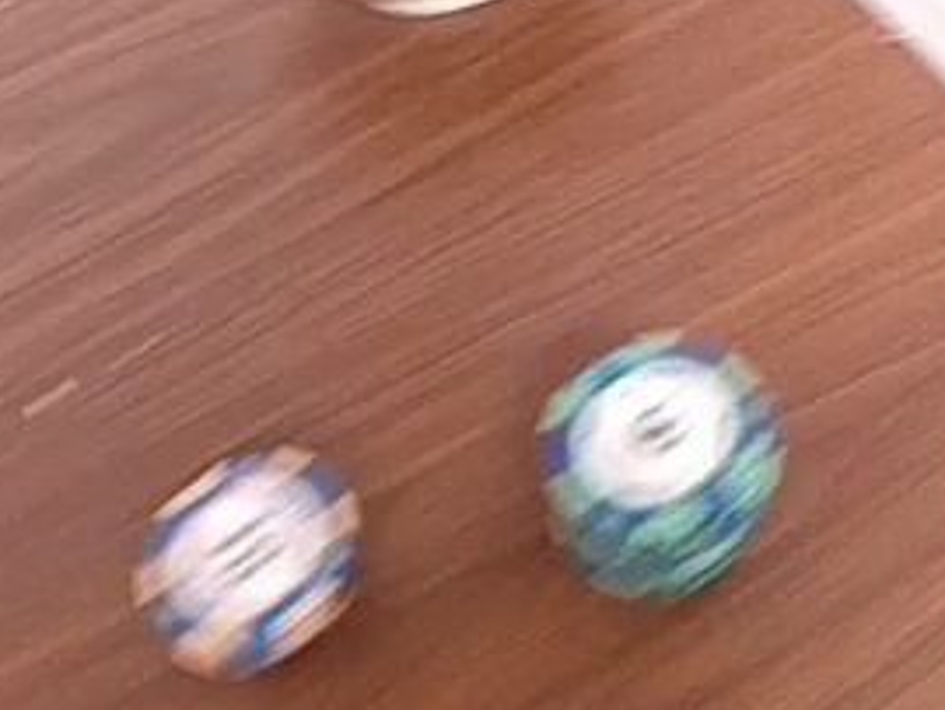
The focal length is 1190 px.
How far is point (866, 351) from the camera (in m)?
0.254
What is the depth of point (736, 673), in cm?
22.7
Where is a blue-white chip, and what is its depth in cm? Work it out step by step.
Location: (246, 575)
Edges: (193, 486), (312, 638)
Apparent size = √((312 − 193)² + (638 − 486)²) = 193 px
Physical size ≈ 4.1 cm
Distance from the camera = focal length × physical size ÷ apparent size = 1190 × 4.1 ÷ 193 = 25.3 cm
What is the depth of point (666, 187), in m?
0.285
